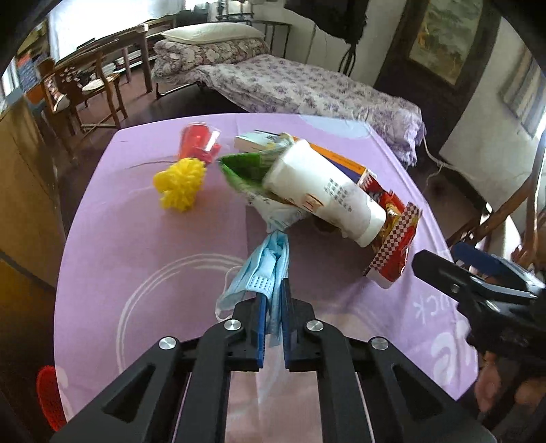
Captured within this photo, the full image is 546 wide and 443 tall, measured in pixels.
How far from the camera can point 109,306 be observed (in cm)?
13.5

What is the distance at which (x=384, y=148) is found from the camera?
309 millimetres

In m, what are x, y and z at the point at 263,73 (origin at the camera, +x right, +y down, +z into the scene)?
(-0.061, -0.955, 0.998)

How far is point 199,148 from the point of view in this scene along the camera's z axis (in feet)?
0.632

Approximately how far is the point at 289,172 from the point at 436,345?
0.227 m

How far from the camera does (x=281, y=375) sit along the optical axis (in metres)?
0.130

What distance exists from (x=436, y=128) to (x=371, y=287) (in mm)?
1290

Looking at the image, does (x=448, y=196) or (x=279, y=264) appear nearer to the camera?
(x=279, y=264)

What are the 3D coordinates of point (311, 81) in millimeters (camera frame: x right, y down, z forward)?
(209, -850, 946)

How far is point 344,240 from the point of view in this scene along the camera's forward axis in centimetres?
19.8

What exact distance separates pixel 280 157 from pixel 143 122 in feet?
4.928

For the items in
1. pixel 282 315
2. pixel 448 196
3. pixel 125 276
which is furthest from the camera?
pixel 448 196

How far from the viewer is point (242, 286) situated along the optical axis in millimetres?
111

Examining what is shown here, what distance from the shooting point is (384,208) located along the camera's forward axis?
6.30 inches

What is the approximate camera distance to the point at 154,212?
0.189 meters

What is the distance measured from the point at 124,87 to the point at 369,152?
2.661m

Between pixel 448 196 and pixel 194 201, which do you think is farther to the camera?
pixel 448 196

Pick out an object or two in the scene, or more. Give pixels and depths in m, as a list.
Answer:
- yellow spiky ball (179, 186): 0.167 m
- white paper cup (324, 191): 0.123 m
- purple table (137, 256): 0.164 m
- green wrapper (246, 167): 0.148 m
- tipped red plastic cup (200, 143): 0.193 m
- crumpled light-blue face mask (270, 262): 0.126 m
